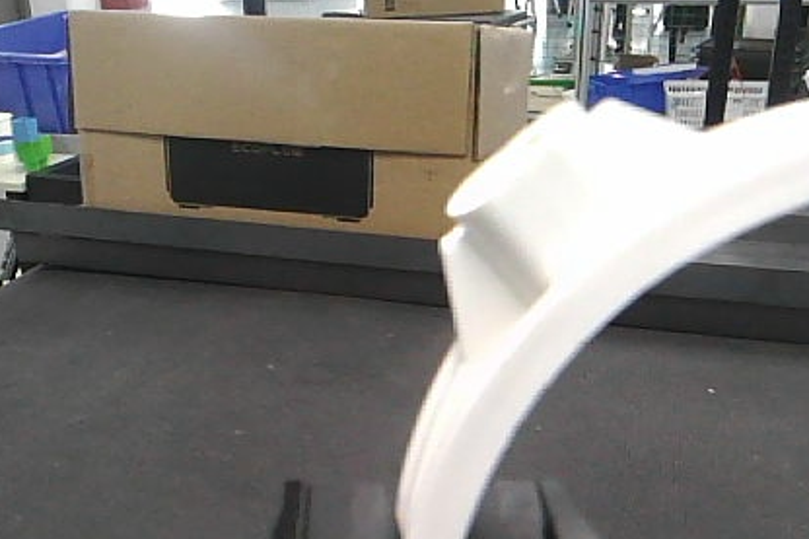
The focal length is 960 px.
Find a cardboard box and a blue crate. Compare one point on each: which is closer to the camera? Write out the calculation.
Cardboard box: pixel (337, 125), depth ≈ 98.9 cm
Blue crate: pixel (8, 67), depth ≈ 172.0 cm
Compare the depths: 98.9 < 172.0
Closer to the camera: cardboard box
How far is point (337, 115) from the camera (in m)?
0.985
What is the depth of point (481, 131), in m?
0.970
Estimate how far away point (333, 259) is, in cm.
101.7
